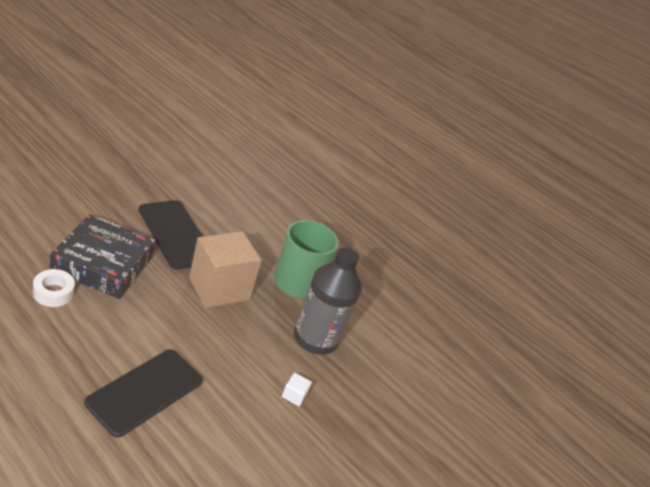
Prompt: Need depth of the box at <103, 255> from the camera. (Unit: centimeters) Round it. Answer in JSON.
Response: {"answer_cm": 98}

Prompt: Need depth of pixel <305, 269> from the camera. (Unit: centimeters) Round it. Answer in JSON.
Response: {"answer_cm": 105}

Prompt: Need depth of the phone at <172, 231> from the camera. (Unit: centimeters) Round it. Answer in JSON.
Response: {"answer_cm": 111}

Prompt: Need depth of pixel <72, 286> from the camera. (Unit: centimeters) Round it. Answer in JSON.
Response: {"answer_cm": 94}

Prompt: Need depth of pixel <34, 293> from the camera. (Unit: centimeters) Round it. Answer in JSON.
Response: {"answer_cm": 93}

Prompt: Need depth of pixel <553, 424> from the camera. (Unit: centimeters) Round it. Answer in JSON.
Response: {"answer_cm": 103}

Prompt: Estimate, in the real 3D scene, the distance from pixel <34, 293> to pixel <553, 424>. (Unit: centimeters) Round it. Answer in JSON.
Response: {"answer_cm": 74}

